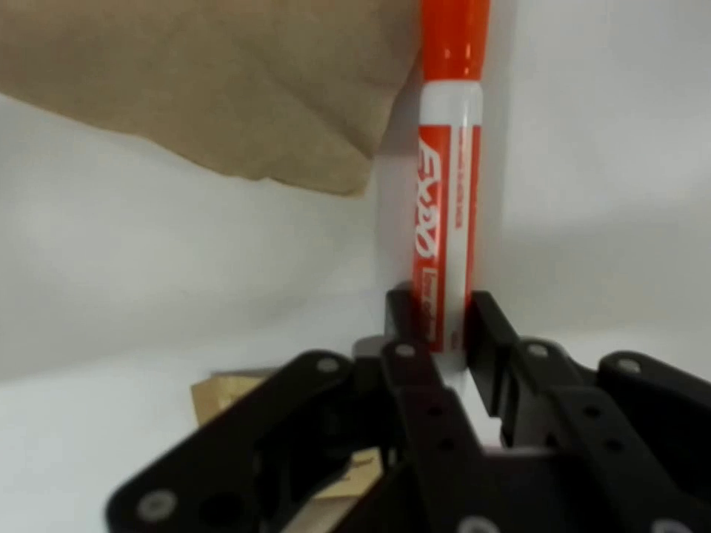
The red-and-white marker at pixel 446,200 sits 14.8 cm from the camera.
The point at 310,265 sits 16.3 cm from the camera.
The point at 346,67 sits 14.1 cm from the camera.
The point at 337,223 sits 16.1 cm from the camera.
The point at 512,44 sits 15.3 cm from the camera.
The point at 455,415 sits 9.7 cm from the camera.
